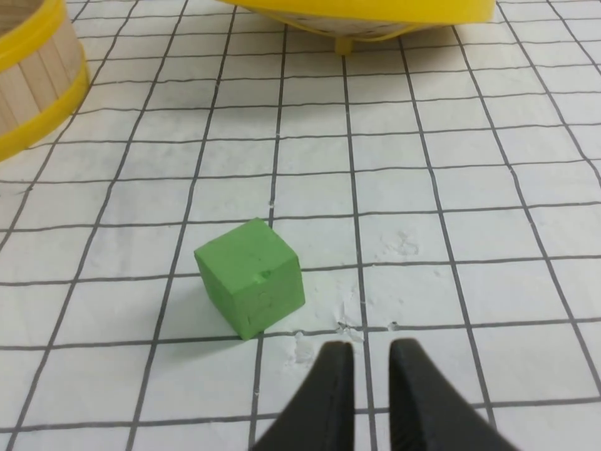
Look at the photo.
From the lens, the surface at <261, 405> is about 242 mm away.
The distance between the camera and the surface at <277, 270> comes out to 250 mm.
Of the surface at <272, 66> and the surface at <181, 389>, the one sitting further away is the surface at <272, 66>.
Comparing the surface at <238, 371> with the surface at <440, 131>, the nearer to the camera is the surface at <238, 371>.
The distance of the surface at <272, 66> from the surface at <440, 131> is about 155 mm.
